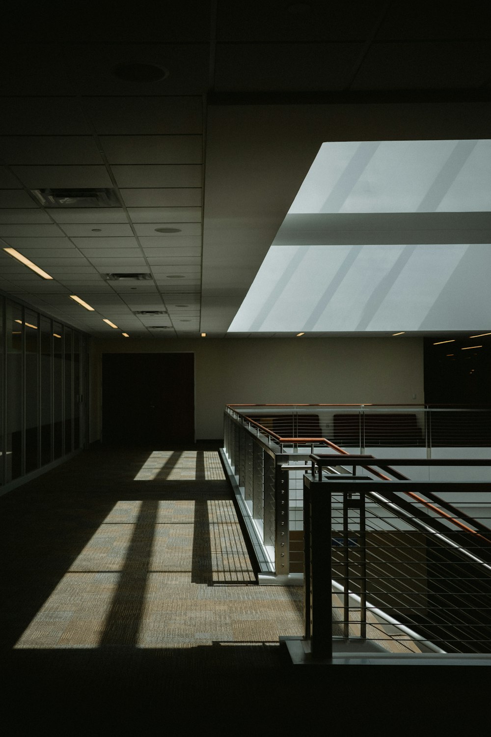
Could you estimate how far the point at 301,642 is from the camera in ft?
9.09

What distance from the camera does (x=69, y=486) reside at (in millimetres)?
8617

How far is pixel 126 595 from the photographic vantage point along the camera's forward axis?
3.90 meters

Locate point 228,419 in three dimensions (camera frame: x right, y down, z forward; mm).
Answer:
(-312, 936, 11234)

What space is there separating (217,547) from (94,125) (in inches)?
138

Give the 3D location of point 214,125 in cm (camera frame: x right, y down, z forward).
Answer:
(-15, -118, 296)

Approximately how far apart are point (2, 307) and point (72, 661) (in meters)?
6.09

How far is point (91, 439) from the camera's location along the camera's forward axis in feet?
51.1

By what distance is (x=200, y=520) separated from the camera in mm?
6266

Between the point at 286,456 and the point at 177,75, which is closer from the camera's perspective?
the point at 177,75

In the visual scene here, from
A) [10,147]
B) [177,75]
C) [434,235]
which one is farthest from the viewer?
[434,235]

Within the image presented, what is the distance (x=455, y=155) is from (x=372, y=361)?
25.0ft

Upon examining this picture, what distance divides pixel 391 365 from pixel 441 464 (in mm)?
13428

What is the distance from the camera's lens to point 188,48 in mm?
2361

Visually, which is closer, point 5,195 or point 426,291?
point 5,195

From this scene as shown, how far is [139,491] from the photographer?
8.10 m

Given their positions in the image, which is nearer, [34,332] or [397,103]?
[397,103]

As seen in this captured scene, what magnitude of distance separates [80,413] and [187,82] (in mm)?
11934

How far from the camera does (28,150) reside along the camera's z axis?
333cm

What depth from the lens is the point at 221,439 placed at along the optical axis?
52.2 feet

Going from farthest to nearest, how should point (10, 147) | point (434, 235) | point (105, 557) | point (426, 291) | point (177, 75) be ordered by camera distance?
point (426, 291)
point (434, 235)
point (105, 557)
point (10, 147)
point (177, 75)

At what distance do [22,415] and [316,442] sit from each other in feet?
15.6

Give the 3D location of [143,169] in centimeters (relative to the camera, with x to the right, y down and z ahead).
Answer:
(-62, -119, 366)
